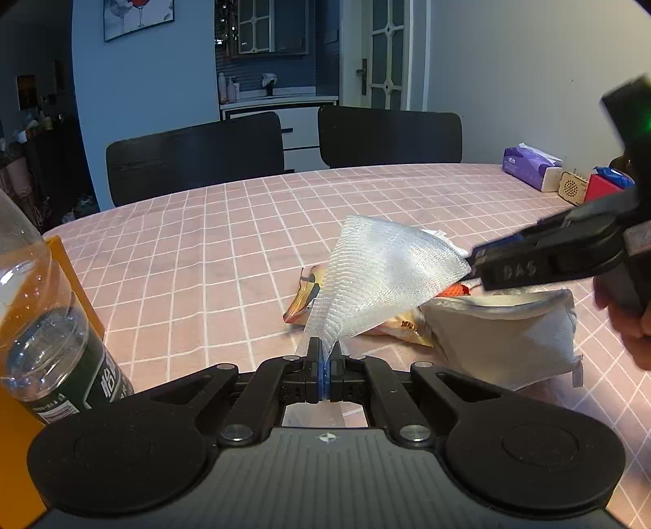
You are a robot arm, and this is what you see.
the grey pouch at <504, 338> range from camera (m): 0.173
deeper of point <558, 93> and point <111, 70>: point <111, 70>
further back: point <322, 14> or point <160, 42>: point <322, 14>
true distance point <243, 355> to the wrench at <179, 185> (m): not in this picture
